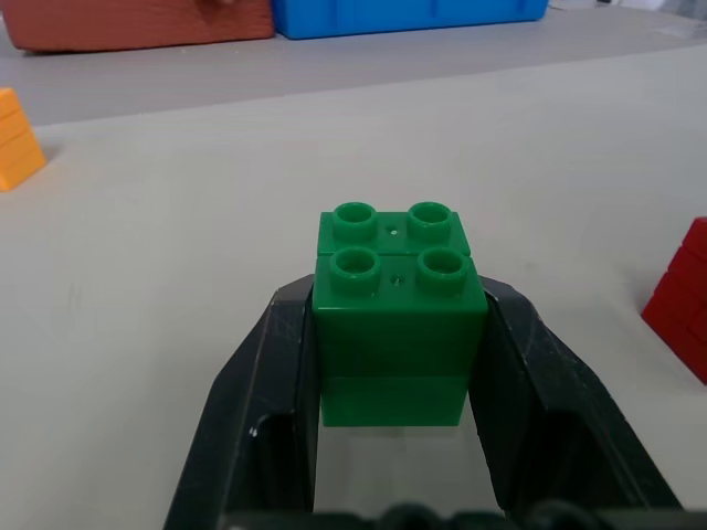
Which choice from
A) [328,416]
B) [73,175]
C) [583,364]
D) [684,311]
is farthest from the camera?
[73,175]

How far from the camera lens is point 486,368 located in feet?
0.257

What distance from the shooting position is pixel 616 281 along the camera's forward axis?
15.7 centimetres

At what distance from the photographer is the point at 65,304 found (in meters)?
0.145

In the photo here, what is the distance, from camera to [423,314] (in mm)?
76

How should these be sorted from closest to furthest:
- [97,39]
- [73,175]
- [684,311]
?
[684,311], [73,175], [97,39]

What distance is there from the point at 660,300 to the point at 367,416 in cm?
10.2

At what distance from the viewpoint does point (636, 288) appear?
6.08 inches

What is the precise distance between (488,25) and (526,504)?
0.602 metres

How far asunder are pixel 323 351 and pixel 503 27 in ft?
1.946

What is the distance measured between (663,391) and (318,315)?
10.8 centimetres

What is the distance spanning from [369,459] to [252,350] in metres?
0.038

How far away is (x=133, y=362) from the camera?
12.6 cm

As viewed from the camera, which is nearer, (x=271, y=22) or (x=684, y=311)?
(x=684, y=311)

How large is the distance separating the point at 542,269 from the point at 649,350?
0.043 metres

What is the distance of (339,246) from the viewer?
0.291ft

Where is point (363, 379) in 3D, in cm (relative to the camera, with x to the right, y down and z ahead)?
(0.2, 2.3, 8.8)

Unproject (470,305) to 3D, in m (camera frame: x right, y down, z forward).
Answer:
(0.020, 0.007, 0.076)

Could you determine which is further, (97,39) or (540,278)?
(97,39)

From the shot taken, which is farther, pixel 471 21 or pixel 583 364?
pixel 471 21

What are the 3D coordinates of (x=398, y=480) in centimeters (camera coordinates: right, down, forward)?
(0.9, 4.3, 8.7)

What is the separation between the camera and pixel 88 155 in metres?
0.237

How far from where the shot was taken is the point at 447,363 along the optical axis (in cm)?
8.4
